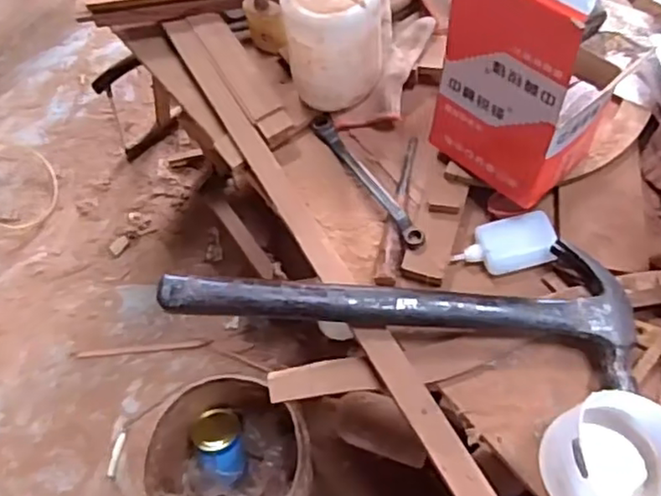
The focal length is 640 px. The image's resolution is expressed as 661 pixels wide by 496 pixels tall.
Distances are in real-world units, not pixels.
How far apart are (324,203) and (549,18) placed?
307mm

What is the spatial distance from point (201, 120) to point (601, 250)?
444mm

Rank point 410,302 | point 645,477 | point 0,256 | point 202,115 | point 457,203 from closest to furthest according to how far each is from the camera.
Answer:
point 645,477 < point 410,302 < point 457,203 < point 202,115 < point 0,256

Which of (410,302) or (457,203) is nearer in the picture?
(410,302)

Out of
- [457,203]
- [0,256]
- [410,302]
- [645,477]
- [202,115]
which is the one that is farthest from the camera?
[0,256]

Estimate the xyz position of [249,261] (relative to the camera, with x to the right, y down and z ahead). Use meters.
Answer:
(-0.177, 0.025, 1.400)

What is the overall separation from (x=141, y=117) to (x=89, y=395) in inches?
26.40

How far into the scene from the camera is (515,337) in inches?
23.49

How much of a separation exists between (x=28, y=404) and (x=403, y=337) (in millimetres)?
1002

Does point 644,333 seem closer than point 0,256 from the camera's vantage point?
Yes

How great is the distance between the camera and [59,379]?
1.310 metres

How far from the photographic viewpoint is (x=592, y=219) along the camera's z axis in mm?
628

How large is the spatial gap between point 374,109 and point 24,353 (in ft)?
3.409

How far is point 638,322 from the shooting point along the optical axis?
0.599 metres

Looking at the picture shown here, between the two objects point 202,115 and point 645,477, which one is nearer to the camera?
point 645,477

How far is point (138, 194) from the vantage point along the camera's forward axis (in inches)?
58.76

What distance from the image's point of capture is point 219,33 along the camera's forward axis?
2.437 feet

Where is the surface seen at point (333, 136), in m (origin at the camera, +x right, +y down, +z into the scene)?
(0.002, -0.125, 0.699)

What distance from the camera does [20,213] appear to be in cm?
150.7

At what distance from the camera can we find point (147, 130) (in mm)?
1552

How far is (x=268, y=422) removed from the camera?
1221 millimetres

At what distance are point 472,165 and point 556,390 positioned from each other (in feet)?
0.718

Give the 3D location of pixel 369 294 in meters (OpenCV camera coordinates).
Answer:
(0.033, 0.038, 0.566)
